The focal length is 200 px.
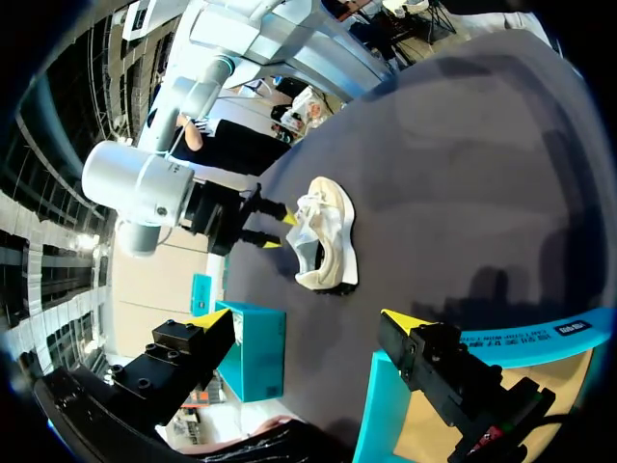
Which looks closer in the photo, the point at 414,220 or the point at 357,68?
the point at 414,220

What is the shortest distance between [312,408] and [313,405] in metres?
0.012

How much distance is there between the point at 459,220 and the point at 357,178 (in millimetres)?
270

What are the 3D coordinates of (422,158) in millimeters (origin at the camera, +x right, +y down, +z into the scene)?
(230, -154, 336)

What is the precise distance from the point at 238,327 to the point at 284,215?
0.493 meters

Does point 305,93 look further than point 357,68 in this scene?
Yes

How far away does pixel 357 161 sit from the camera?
483 mm

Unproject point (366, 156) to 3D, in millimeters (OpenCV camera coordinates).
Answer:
(147, -195, 459)

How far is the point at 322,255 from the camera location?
452 mm

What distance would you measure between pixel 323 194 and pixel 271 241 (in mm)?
165

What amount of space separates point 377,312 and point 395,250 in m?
0.123

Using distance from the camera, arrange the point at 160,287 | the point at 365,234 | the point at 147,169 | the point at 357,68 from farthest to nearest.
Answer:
the point at 160,287, the point at 357,68, the point at 365,234, the point at 147,169

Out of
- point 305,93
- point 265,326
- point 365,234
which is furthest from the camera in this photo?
point 305,93

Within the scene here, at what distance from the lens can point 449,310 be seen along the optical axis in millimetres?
248

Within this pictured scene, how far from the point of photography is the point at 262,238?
0.387 m

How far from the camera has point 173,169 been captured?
234 mm

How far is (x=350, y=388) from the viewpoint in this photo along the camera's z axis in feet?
1.136

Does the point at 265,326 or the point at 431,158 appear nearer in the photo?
the point at 431,158

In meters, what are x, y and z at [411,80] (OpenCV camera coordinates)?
(0.274, -0.410, 0.366)

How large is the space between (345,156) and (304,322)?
1.528ft

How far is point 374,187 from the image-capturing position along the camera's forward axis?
1.399 feet

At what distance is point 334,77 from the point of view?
68.0 cm

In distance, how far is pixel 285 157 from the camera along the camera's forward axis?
0.823 meters
